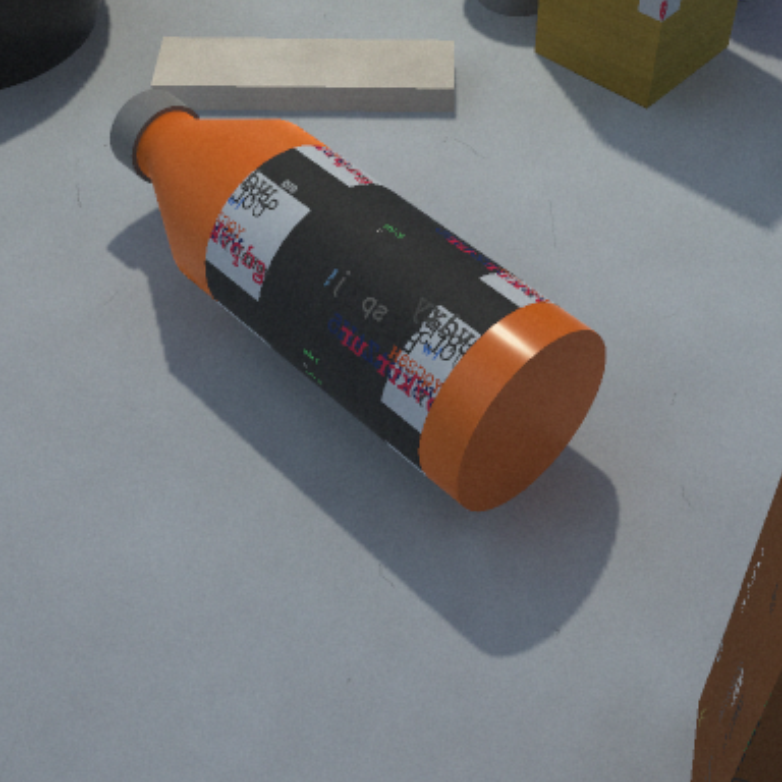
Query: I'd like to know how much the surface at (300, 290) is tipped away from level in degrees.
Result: 53°.
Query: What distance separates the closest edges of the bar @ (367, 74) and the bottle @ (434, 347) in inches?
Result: 1.8 in.
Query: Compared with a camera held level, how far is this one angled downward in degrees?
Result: 49°.
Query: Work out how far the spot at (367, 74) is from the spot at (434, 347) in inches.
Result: 7.8 in.
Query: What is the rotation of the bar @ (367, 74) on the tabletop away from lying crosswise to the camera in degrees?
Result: 2°.
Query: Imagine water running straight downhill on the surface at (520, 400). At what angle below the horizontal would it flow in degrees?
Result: 90°.
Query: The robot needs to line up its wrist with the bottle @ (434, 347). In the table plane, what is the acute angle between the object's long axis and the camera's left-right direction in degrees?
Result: 47°.
